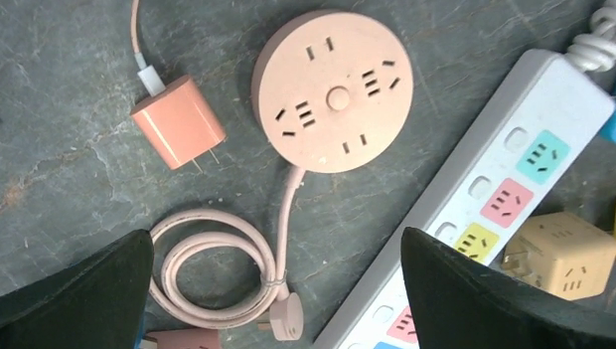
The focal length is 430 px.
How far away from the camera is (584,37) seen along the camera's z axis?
31.1cm

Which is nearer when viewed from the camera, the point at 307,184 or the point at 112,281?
the point at 112,281

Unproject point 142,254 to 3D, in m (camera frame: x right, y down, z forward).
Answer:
(-0.052, 0.025, 0.132)

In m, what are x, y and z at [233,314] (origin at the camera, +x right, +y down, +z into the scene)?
(-0.057, 0.108, 0.325)

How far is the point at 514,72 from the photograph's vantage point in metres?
0.316

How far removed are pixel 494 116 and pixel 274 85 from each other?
164 millimetres

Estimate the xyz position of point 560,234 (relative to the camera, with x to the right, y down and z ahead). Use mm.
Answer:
(204, 48, 358)

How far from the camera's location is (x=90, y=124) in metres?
0.264

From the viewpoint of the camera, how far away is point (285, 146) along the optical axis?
0.273 metres

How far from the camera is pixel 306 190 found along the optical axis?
323 mm

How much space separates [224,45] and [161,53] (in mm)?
39

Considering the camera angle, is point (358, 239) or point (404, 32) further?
point (358, 239)

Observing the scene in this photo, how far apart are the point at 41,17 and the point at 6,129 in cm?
7.2

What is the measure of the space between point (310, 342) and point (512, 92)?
262 millimetres

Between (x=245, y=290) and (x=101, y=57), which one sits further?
(x=245, y=290)

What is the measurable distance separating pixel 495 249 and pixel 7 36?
36.9cm

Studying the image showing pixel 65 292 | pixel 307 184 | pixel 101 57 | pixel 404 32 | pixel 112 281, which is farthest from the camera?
pixel 307 184

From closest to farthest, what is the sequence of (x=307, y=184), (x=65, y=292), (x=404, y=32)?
(x=65, y=292), (x=404, y=32), (x=307, y=184)

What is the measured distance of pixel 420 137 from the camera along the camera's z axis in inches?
12.99

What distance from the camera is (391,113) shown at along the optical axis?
0.927 feet

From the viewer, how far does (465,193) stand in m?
0.322

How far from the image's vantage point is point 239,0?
259mm

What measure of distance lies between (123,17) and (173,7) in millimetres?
29
